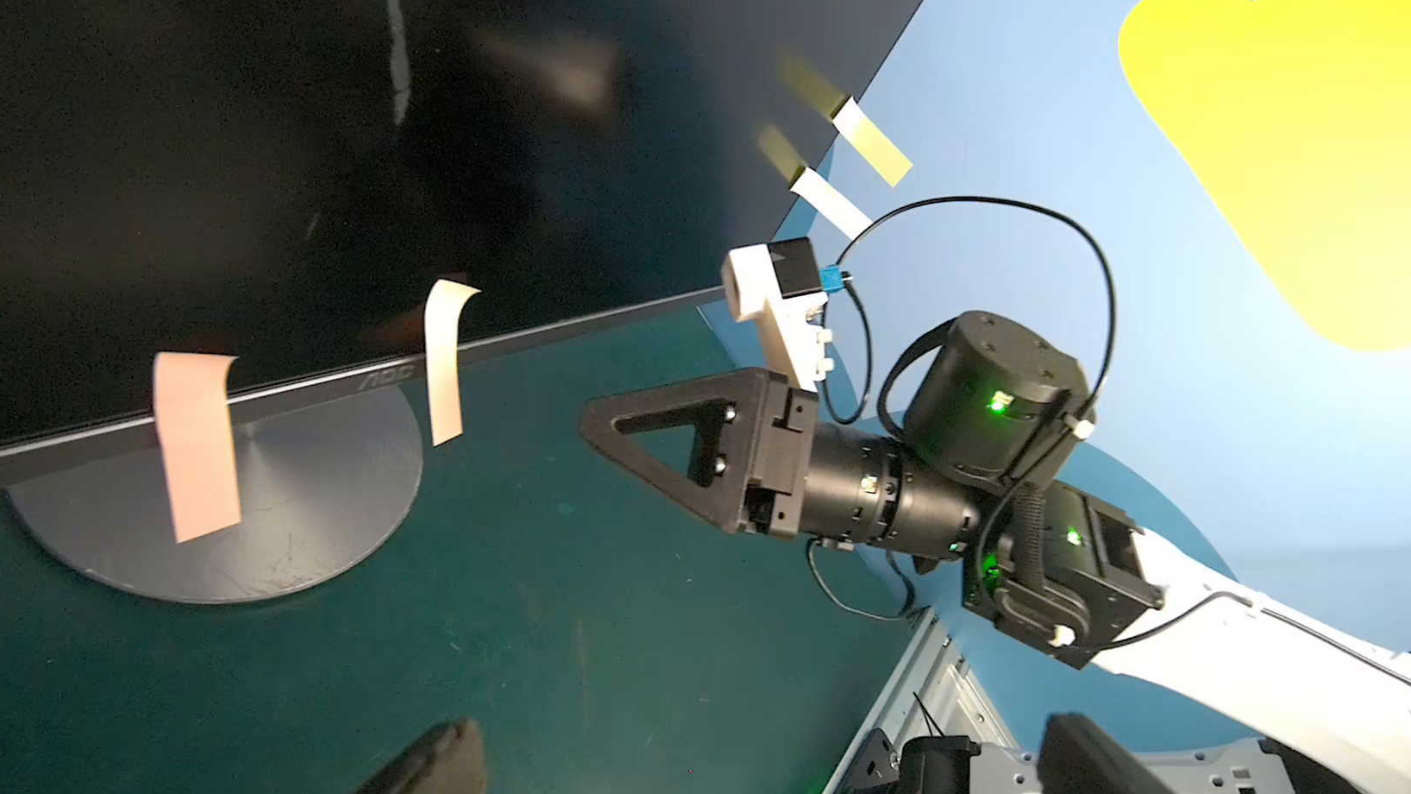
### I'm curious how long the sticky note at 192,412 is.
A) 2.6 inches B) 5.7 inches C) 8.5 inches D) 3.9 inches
A)

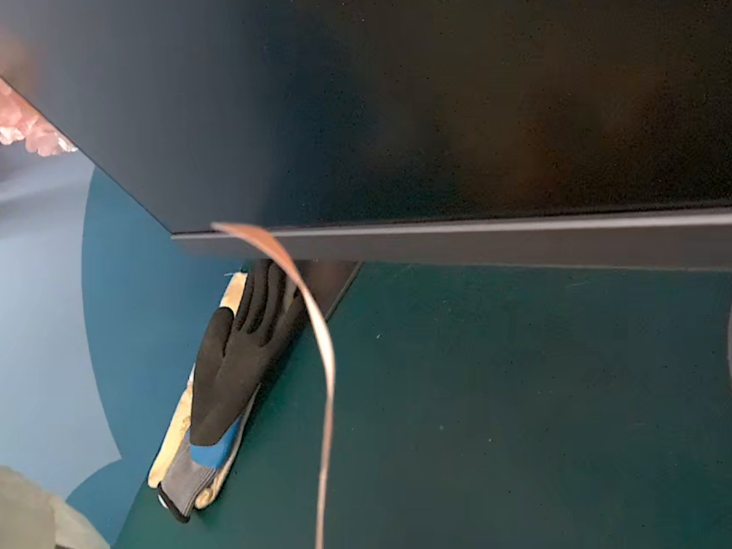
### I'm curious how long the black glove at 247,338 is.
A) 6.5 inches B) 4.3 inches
A)

